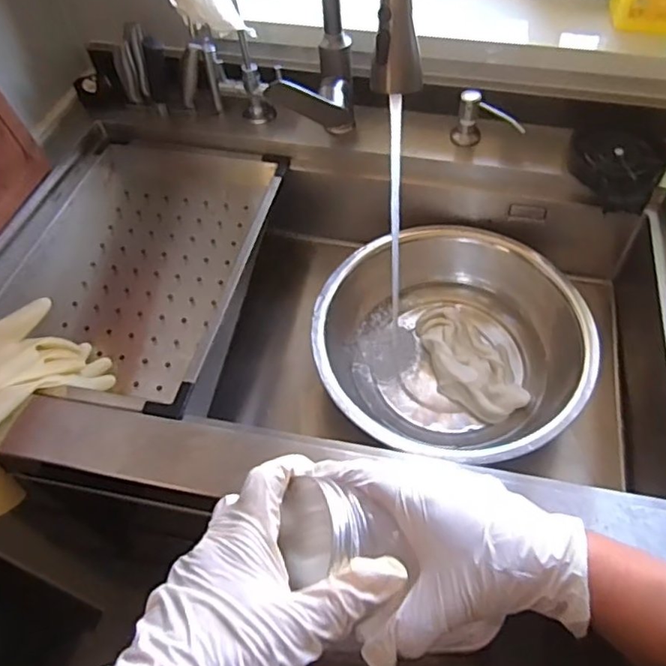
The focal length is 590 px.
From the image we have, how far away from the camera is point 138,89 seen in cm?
85.4

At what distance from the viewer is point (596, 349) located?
688 mm

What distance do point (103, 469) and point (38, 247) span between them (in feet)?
1.240

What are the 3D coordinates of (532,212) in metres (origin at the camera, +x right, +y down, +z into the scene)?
(0.276, -0.168, 0.780)

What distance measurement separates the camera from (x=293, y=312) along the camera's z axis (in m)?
0.940

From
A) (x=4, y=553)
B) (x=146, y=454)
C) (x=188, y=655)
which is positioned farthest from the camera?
(x=4, y=553)

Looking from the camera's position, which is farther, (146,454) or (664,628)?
(146,454)

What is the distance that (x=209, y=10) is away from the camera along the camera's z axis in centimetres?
60.0

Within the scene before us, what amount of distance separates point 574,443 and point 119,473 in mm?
586

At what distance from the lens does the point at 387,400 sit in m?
0.756

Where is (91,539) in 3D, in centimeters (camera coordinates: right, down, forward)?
(-40.5, 34.4, 108.0)

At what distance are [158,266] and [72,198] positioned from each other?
16.6cm

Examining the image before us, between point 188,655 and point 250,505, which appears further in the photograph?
point 250,505

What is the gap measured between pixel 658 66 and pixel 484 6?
27.5 cm

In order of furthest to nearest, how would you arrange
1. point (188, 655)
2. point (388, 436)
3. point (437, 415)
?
point (437, 415) → point (388, 436) → point (188, 655)

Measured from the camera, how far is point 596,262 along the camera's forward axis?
0.957m

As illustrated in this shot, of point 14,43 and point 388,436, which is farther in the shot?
point 14,43

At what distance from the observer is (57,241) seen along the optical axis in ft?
2.703

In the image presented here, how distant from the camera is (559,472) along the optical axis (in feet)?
2.695

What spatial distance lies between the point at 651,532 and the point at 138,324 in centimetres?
61.3

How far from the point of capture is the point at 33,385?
24.40 inches

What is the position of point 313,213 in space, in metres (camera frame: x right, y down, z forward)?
(-0.027, -0.184, 0.877)

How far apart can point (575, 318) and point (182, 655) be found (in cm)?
60.9
